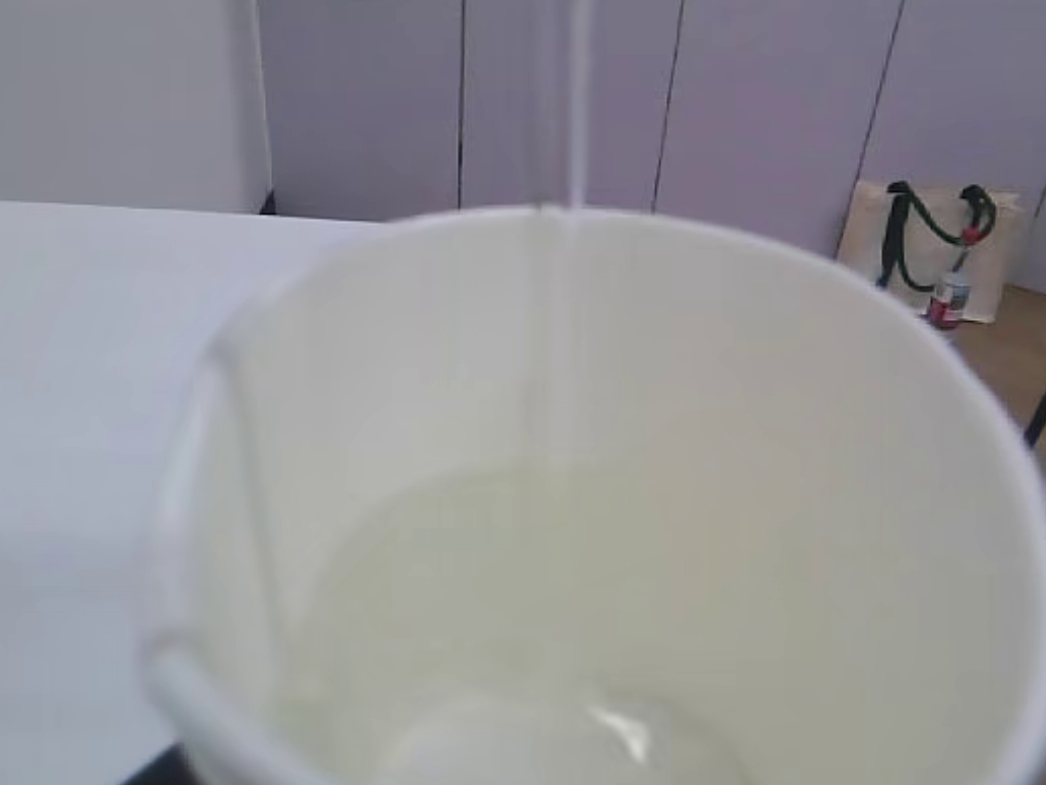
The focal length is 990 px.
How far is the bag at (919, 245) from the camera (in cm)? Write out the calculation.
Physical size ≈ 32.5 cm
Edge pixels: (842, 235), (1015, 259)
Size in the image = √((1015 − 842)² + (259 − 235)²) = 175 px
Distance = focal length × physical size / size in the image = 990 × 32.5 / 175 = 183.9 cm
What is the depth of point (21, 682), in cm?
24.1
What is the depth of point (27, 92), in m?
0.847
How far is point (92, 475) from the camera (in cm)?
30.8
